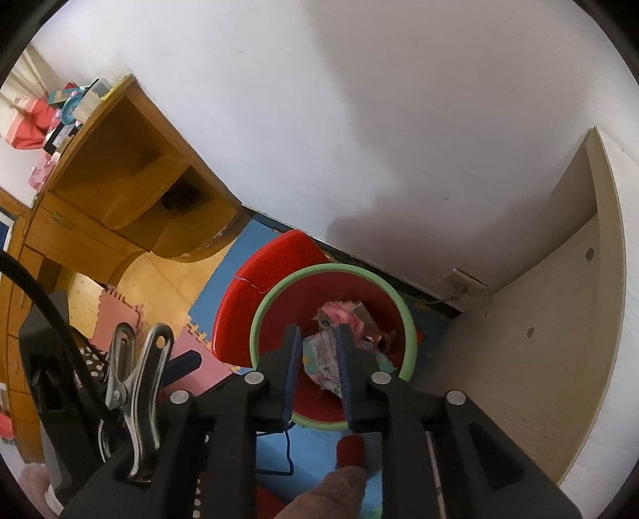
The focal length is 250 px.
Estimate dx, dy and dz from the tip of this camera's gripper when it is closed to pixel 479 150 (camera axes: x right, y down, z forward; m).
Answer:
(0.156, -0.151, 0.057)

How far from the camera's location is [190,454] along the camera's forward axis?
51 mm

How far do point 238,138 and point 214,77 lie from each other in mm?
168

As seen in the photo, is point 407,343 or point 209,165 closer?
point 407,343

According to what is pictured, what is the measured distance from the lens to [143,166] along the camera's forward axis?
0.731 meters

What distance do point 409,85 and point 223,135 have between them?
16.72 inches

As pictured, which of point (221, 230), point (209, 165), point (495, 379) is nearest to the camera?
point (495, 379)

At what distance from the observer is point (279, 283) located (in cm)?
38.0

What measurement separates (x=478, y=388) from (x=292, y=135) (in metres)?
0.446

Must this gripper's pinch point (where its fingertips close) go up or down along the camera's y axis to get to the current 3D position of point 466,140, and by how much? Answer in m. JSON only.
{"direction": "up", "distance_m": 0.160}

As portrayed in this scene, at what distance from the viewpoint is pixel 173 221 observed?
99.9 centimetres

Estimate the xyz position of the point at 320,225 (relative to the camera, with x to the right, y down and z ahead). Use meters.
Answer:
(0.002, -0.109, 0.655)

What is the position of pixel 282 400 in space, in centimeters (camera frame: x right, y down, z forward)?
(-1.3, 4.6, 7.5)

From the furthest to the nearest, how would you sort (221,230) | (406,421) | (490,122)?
(221,230) > (490,122) > (406,421)

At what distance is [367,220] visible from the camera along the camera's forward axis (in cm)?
47.7

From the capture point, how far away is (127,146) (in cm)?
62.7

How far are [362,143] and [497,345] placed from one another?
318 millimetres

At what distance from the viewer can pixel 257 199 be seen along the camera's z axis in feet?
2.486

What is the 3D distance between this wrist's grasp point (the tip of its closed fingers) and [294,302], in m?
0.292

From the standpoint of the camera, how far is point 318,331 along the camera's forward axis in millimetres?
488

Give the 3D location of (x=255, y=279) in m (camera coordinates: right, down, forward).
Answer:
(-0.110, 0.022, 0.411)

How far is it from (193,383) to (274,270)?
0.773 meters

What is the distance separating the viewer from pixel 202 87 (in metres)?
0.309

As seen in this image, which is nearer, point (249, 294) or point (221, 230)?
point (249, 294)

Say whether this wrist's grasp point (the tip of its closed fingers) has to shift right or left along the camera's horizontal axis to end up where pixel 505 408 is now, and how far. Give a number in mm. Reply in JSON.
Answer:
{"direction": "right", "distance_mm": 175}

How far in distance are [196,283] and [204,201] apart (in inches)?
14.27
